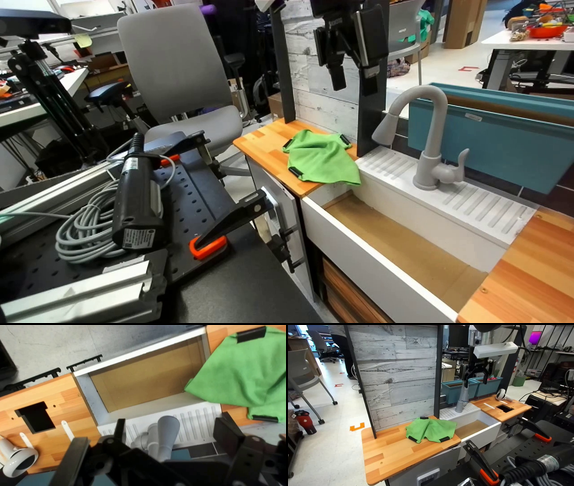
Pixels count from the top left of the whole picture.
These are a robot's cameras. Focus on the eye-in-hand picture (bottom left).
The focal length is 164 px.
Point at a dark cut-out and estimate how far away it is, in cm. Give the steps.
Pixel: (36, 417)
Edge pixels: (30, 405), (39, 432)
Span in the image = sqrt((39 - 30)^2 + (432 - 405)^2) = 28 px
Real span: about 9.3 cm
Distance = focal length * real span / span in the image = 164 * 9.3 / 28 = 54.5 cm
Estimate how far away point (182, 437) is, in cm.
43.5
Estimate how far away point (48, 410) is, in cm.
48.1
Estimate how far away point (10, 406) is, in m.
0.498
